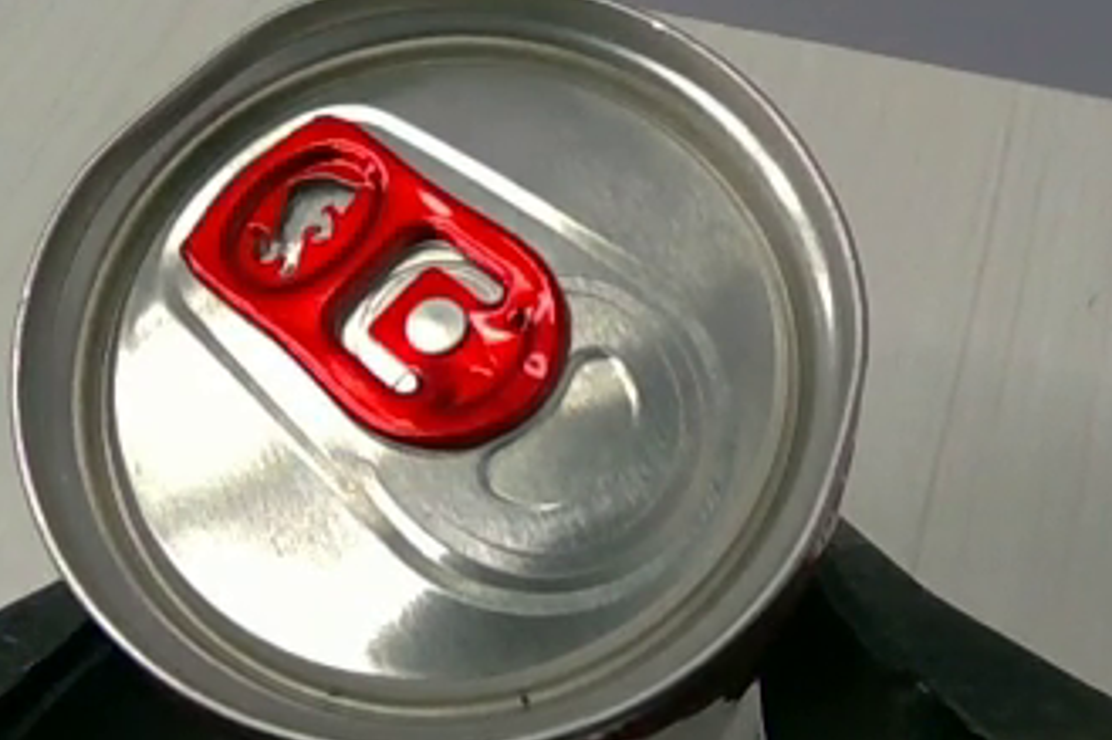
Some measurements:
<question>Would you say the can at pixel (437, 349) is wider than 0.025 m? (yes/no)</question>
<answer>yes</answer>
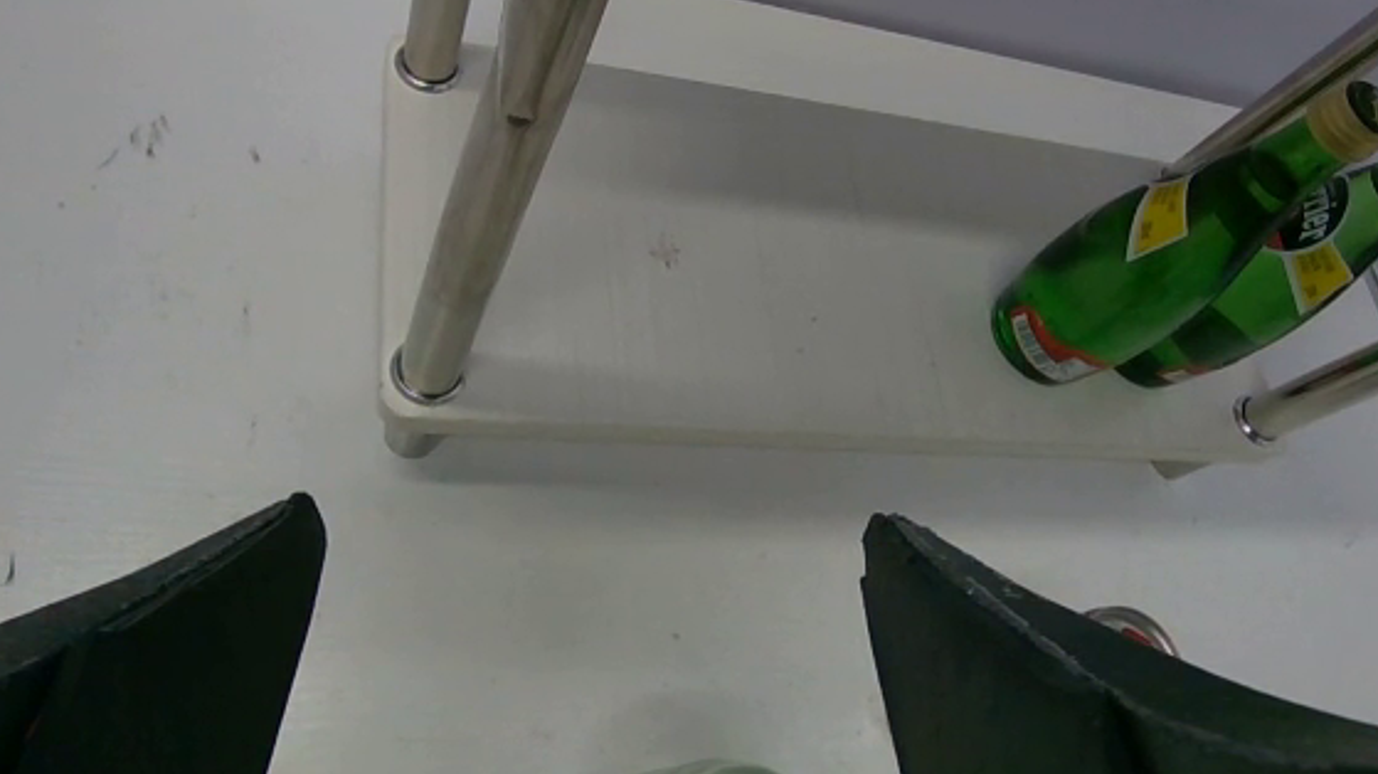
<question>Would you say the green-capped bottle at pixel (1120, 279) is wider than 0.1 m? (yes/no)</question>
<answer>no</answer>
